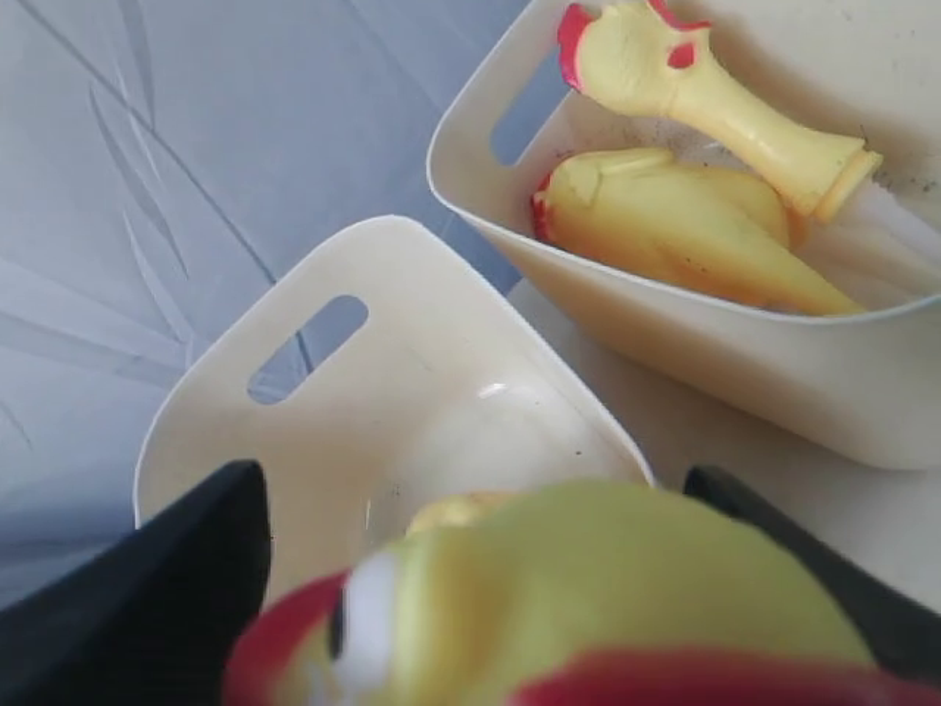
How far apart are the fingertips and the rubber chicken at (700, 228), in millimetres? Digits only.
223
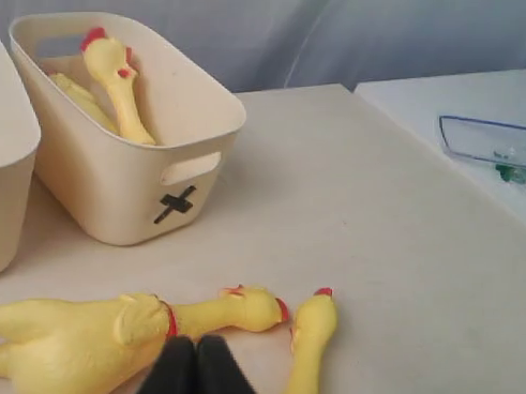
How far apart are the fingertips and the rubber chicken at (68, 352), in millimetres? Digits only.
267
